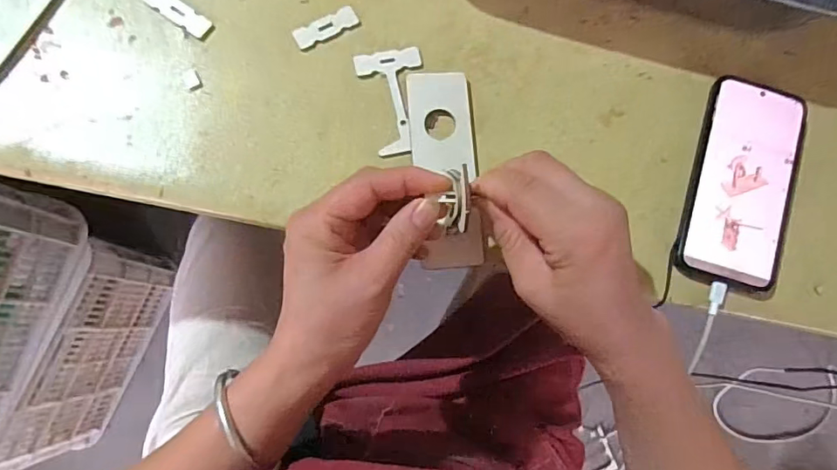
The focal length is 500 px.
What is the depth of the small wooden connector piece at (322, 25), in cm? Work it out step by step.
Opposite edges: (295, 43), (357, 14)
Actual span across the view ≈ 5.1 cm
Span in pixels = sqrt((357 - 295)^2 + (43 - 14)^2) = 68 px
Depth = focal length * actual span / span in pixels = 500 * 5.1 / 68 = 37.5 cm
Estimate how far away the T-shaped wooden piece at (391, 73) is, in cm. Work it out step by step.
Opposite edges: (384, 51), (404, 154)
Actual span across the view ≈ 7.8 cm
Span in pixels = sqrt((404 - 384)^2 + (154 - 51)^2) = 105 px
Depth = focal length * actual span / span in pixels = 500 * 7.8 / 105 = 37.1 cm
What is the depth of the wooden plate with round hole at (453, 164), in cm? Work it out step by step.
Opposite edges: (435, 73), (454, 268)
Actual span across the view ≈ 14.4 cm
Span in pixels = sqrt((454 - 435)^2 + (268 - 73)^2) = 196 px
Depth = focal length * actual span / span in pixels = 500 * 14.4 / 196 = 36.7 cm
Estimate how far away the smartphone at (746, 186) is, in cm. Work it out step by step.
Opposite edges: (764, 86), (719, 281)
Actual span across the view ≈ 15.5 cm
Span in pixels = sqrt((764 - 719)^2 + (281 - 86)^2) = 200 px
Depth = focal length * actual span / span in pixels = 500 * 15.5 / 200 = 38.8 cm
